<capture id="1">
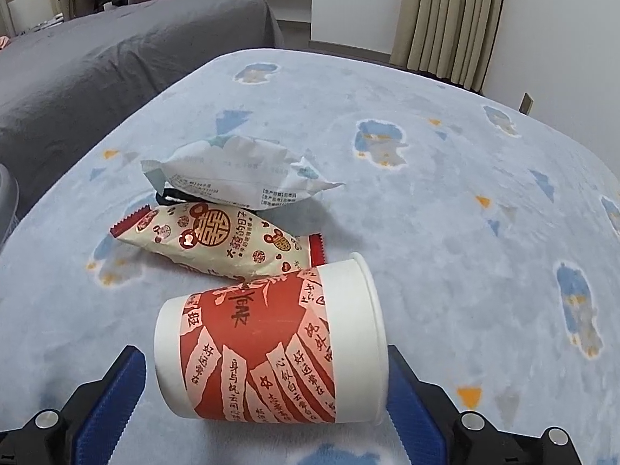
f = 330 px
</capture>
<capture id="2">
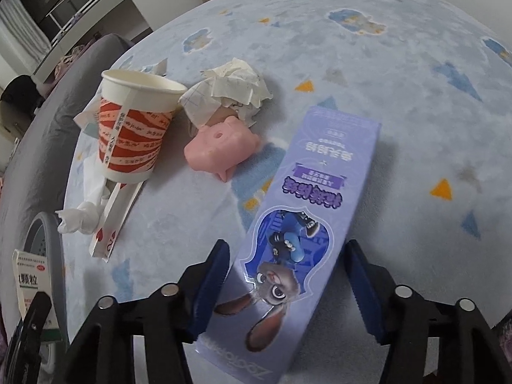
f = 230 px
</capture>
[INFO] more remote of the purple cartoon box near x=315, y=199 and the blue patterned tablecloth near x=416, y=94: The blue patterned tablecloth.
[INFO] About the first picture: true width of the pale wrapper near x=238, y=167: 3.8 cm.
